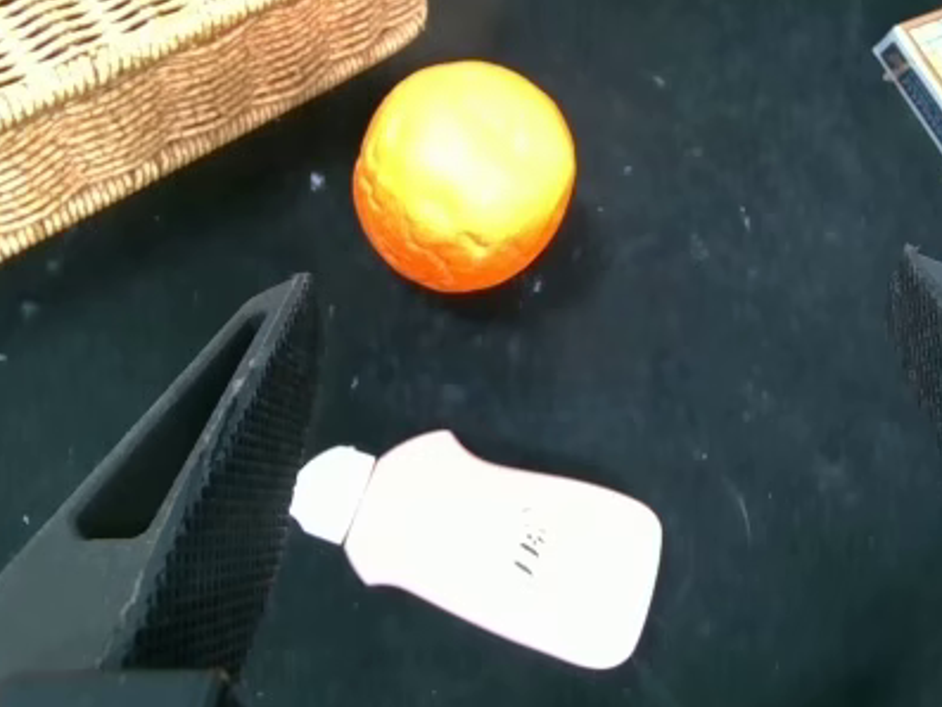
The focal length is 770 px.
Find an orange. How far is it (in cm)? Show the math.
Position in the image: (466, 164)
Edges: (412, 279), (514, 75)
Apparent size = √((514 - 412)² + (279 - 75)²) = 228 px
Real size ≈ 7.3 cm
Distance from the camera = focal length · real size / apparent size = 770 · 7.3 / 228 = 24.7 cm
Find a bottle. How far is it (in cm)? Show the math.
Position in the image: (523, 546)
Edges: (448, 611), (501, 466)
Apparent size = √((501 - 448)² + (611 - 466)²) = 154 px
Real size ≈ 4.5 cm
Distance from the camera = focal length · real size / apparent size = 770 · 4.5 / 154 = 22.5 cm
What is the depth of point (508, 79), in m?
0.24
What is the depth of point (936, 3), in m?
0.41
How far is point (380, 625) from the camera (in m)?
0.24
